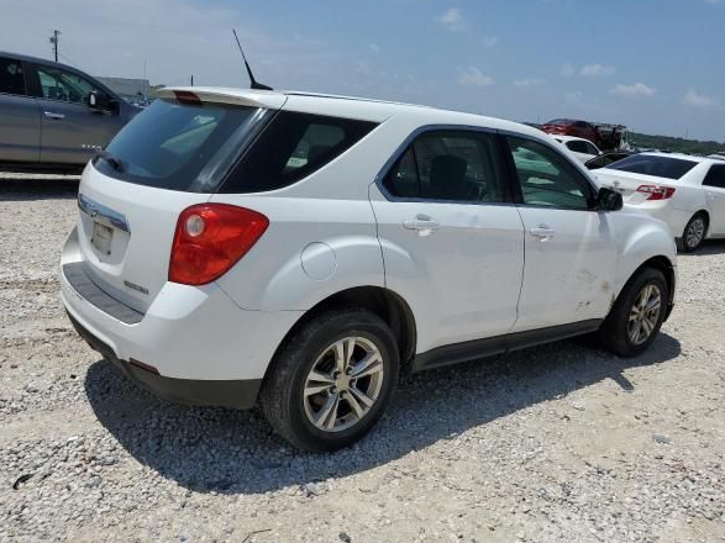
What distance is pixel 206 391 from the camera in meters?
2.91

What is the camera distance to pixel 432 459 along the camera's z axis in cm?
347

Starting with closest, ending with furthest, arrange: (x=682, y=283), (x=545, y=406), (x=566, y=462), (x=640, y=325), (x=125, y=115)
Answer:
(x=566, y=462)
(x=545, y=406)
(x=640, y=325)
(x=682, y=283)
(x=125, y=115)

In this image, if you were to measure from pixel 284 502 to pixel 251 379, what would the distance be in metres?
0.58

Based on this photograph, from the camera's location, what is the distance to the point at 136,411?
3569 millimetres

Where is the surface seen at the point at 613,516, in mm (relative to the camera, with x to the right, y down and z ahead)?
(1193, 1167, 3155)

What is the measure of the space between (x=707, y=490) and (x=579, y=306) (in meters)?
1.45

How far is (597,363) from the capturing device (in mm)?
5115

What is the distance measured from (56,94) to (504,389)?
8.15 m

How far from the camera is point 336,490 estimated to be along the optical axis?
10.2 ft

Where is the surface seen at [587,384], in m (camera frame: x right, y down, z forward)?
(1.59, 0.80, 4.70)

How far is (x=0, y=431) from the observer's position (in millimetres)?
3256

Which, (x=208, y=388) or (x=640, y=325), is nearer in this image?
(x=208, y=388)

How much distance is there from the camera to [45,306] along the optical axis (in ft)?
16.2

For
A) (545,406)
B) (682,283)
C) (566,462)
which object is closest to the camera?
(566,462)

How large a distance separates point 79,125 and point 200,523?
8.39 m

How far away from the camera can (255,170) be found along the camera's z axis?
9.65 feet

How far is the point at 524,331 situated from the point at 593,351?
142 centimetres

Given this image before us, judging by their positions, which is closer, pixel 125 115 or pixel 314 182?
pixel 314 182

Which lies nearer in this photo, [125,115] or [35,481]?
[35,481]

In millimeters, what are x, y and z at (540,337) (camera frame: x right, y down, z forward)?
(1171, 435, 4381)

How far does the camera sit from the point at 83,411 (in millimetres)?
3530

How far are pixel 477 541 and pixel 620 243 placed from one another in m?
2.70
